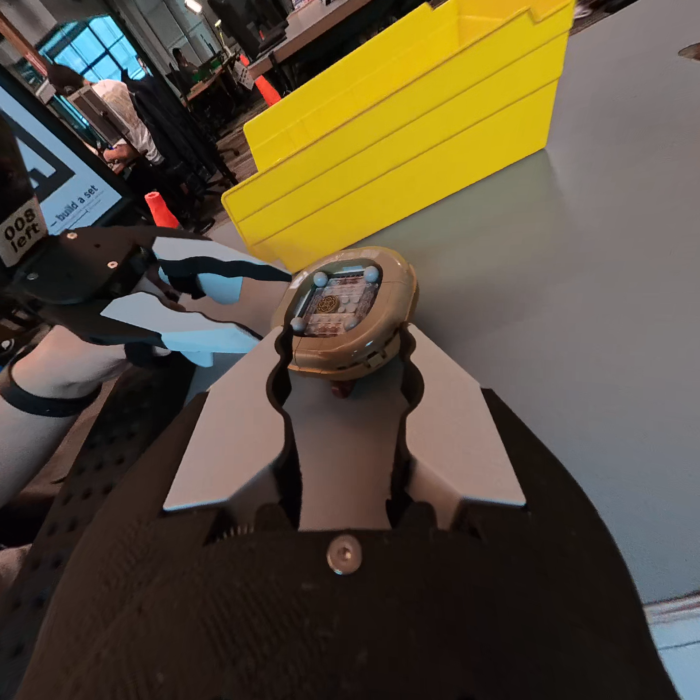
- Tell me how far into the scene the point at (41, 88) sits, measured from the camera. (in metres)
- roughly 2.690 metres
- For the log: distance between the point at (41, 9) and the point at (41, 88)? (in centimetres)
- roughly 408.3 centimetres
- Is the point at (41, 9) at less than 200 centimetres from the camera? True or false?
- false
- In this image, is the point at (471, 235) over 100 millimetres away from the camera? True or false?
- true
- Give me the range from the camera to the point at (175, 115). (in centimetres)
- roughly 250.0 centimetres
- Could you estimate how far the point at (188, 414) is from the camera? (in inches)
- roughly 3.3 inches
